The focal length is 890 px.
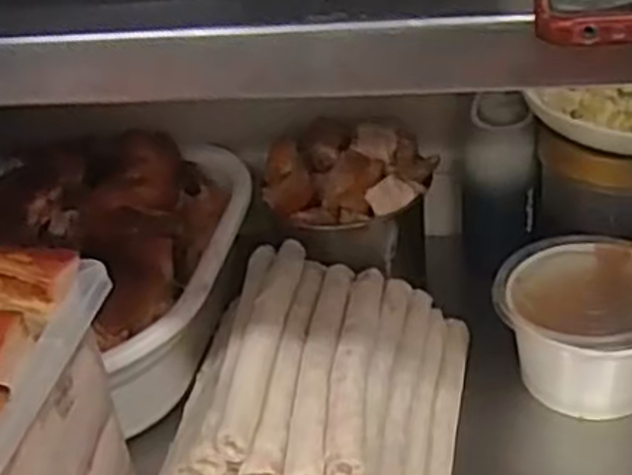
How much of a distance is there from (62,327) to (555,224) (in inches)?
18.40

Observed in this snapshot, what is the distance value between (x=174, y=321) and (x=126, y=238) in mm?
268

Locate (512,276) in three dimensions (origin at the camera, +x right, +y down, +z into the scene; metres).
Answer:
(0.158, 0.031, 0.711)

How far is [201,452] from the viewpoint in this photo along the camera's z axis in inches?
22.51

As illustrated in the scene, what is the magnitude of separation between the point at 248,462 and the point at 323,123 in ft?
1.258

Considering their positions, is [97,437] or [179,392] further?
[179,392]

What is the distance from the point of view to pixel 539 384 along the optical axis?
2.303 feet

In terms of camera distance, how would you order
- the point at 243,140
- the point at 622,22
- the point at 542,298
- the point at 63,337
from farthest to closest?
the point at 243,140, the point at 542,298, the point at 63,337, the point at 622,22

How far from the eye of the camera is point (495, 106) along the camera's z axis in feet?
2.443

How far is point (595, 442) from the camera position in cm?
71.6

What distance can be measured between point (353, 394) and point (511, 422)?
0.205 meters

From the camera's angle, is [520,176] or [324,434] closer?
[324,434]

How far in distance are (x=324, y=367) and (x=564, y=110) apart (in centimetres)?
27.6

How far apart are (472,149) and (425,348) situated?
0.194m

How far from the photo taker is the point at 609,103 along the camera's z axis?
67.4cm

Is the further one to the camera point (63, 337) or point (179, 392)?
point (179, 392)

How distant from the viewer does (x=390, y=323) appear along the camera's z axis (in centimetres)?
68.6

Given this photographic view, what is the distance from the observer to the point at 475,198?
32.12 inches

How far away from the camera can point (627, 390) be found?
0.676 metres

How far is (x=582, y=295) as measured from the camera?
2.254 ft

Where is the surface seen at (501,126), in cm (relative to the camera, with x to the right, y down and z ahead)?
(15.8, -9.5, 76.0)

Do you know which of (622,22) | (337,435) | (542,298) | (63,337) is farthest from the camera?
(542,298)

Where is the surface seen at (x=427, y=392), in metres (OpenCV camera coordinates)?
(0.084, 0.118, 0.670)
